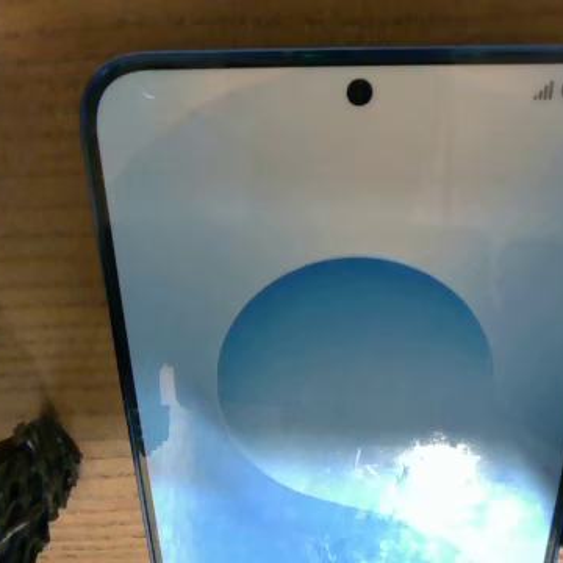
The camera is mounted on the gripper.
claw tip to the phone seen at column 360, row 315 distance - 3.5 centimetres
